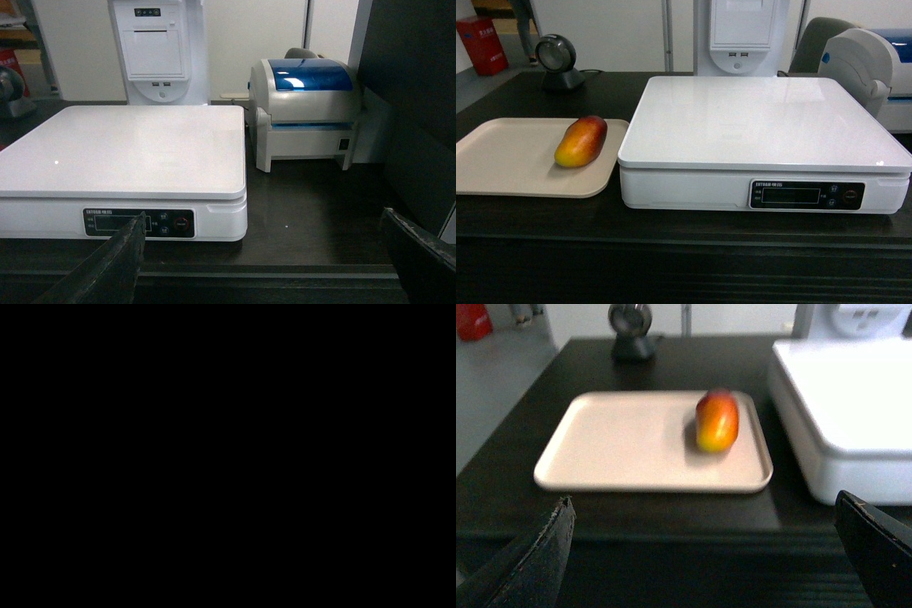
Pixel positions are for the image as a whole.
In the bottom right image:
**Does the mango near <718, 419> have a width larger than 30 millimeters? Yes or no?**
yes

**Depth of the mango near <718, 419> from the viewer in millimeters? Tell me briefly.**
Roughly 426 millimeters from the viewpoint.

